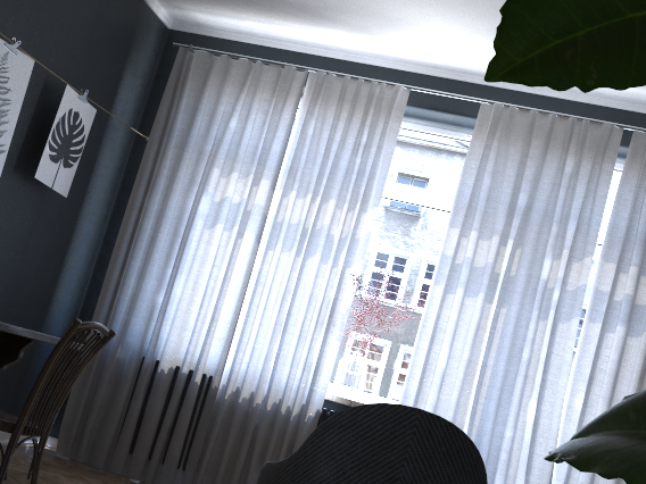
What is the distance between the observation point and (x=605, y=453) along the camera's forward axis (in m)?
0.52

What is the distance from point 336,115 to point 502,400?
201 centimetres

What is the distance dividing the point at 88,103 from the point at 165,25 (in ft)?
3.99

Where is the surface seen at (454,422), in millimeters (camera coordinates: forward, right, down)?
(5750, 742, 1022)

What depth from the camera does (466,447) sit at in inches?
95.6

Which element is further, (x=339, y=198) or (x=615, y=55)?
(x=339, y=198)

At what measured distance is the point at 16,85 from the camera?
17.1 ft

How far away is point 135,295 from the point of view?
20.9ft

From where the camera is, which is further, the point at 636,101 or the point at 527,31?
the point at 636,101

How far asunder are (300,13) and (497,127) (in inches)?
54.3

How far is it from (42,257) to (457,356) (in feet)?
8.33

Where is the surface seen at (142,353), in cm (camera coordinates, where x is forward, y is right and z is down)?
(632, -114, 71)

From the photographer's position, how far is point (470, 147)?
613cm

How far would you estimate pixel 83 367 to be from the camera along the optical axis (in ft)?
12.2

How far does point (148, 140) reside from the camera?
6563 millimetres

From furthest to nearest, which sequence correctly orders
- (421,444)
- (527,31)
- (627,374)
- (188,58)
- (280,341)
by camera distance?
1. (188,58)
2. (280,341)
3. (627,374)
4. (421,444)
5. (527,31)

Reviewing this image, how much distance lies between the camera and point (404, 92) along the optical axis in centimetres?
627

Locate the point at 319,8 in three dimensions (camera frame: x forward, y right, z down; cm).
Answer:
(601, -3, -139)

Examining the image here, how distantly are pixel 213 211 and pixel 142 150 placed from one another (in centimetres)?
79

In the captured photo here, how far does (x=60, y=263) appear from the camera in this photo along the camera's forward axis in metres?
6.25

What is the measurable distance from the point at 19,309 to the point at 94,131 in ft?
4.00

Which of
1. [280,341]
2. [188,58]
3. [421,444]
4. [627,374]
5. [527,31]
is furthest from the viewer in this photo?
[188,58]
